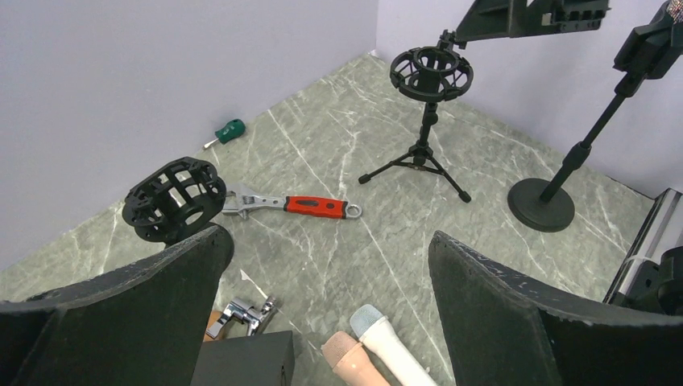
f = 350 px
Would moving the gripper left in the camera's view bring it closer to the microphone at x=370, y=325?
no

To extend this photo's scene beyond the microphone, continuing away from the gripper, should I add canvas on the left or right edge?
right

